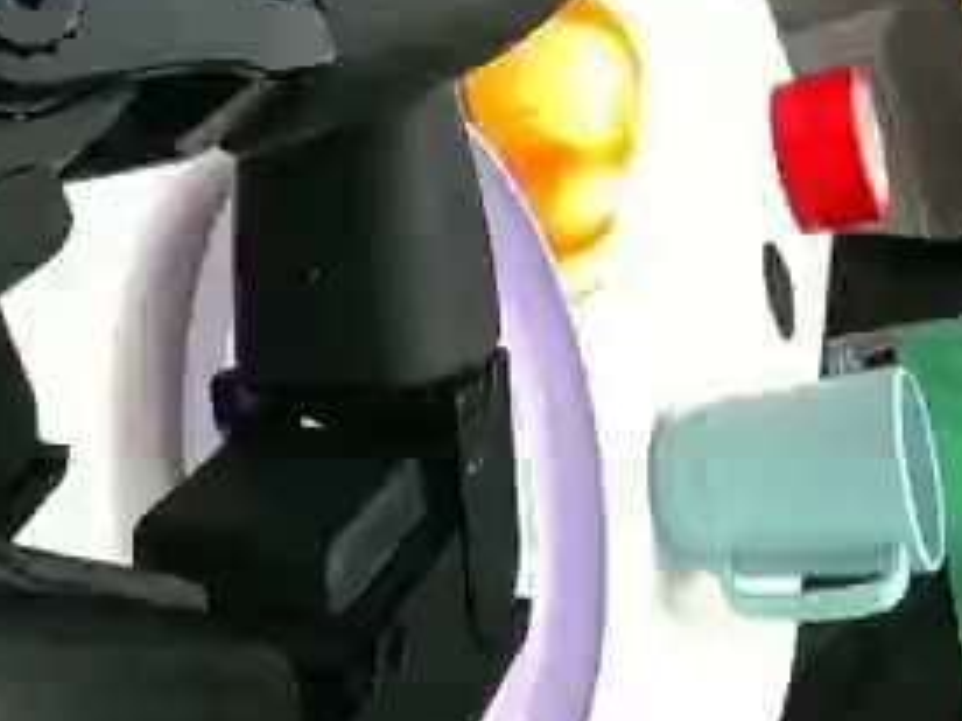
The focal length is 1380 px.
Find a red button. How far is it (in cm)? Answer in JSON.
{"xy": [823, 148], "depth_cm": 77.4}
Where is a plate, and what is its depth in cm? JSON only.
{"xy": [547, 561], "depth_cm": 40.8}
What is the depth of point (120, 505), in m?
0.27
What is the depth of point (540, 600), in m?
0.40
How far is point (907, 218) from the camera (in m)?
1.90
